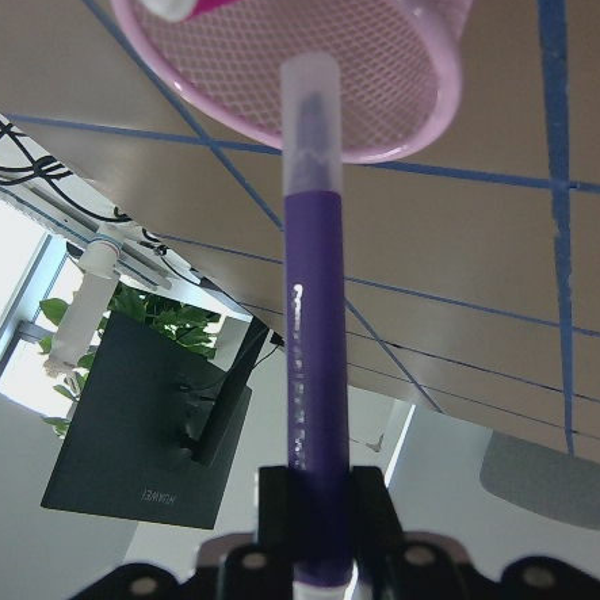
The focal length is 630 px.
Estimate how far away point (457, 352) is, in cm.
75.7
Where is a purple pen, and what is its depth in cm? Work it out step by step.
Position in the image: (310, 75)
Endpoints: (287, 325), (343, 324)
Span in the image = √((343 − 287)² + (325 − 324)²) = 56 px
True span ≈ 1.4 cm
Depth = focal length × true span ÷ span in the image = 630 × 1.4 ÷ 56 = 15.8 cm
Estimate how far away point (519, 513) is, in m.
2.172
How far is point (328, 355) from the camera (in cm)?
14.9
